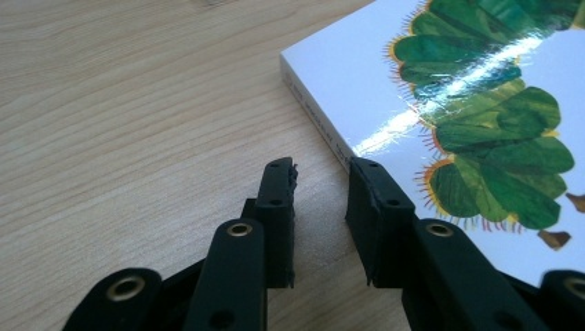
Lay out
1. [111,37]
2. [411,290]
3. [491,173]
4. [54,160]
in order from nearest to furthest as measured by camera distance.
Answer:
[411,290], [491,173], [54,160], [111,37]

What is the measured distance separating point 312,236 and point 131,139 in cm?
9.1

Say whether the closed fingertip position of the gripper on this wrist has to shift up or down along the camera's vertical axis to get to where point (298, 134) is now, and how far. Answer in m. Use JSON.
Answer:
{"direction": "up", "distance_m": 0.021}

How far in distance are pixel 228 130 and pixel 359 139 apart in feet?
0.195

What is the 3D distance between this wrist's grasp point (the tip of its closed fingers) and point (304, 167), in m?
0.013

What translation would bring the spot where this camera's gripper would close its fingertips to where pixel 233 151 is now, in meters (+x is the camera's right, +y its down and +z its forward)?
(-0.035, -0.014, 0.015)

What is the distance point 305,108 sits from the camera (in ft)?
0.448

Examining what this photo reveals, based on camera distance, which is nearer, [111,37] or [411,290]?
[411,290]

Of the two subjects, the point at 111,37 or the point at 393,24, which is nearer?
the point at 393,24

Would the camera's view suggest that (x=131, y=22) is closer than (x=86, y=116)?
No

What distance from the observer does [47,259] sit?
0.106 meters

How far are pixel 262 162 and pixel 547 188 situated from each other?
10.3 cm

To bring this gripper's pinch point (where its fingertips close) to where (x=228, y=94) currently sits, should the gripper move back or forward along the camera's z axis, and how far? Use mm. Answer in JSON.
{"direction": "forward", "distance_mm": 33}

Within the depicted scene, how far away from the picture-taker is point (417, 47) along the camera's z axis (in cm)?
12.3

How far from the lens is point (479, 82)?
0.120 metres

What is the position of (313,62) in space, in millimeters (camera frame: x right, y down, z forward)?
(9, -46, 134)

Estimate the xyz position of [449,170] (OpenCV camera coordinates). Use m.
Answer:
(0.049, 0.001, 0.093)

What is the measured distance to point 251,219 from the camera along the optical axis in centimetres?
7.1

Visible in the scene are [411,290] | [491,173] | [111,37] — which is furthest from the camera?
[111,37]

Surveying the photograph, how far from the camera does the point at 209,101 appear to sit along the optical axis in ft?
0.473

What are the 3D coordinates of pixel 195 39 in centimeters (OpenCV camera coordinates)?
(-5.6, -7.2, 17.0)

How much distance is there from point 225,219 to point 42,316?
65 millimetres

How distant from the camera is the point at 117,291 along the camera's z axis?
0.056m

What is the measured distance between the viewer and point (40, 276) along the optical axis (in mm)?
103

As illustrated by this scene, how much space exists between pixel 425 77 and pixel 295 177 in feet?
0.224

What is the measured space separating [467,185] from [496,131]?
0.034m

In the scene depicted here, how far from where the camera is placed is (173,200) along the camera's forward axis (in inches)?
4.59
